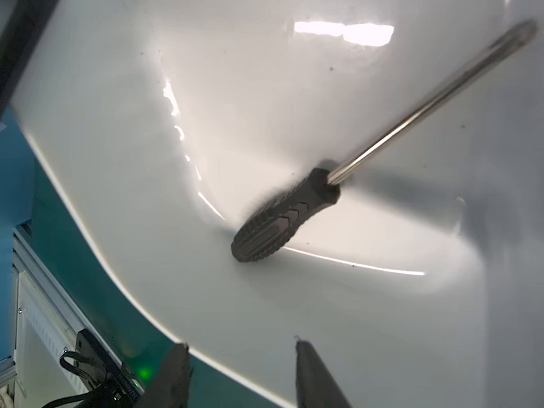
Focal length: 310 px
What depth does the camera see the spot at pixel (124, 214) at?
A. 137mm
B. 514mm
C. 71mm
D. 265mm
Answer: A
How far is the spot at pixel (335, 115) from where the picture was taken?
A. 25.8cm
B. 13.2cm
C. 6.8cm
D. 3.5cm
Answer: B
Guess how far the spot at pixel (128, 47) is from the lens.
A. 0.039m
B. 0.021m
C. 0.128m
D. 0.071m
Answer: C
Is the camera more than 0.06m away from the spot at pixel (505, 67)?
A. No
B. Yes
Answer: B
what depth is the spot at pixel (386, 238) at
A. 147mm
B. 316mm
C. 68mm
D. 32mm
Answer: A
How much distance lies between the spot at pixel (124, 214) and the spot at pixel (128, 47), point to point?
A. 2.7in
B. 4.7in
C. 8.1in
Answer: A
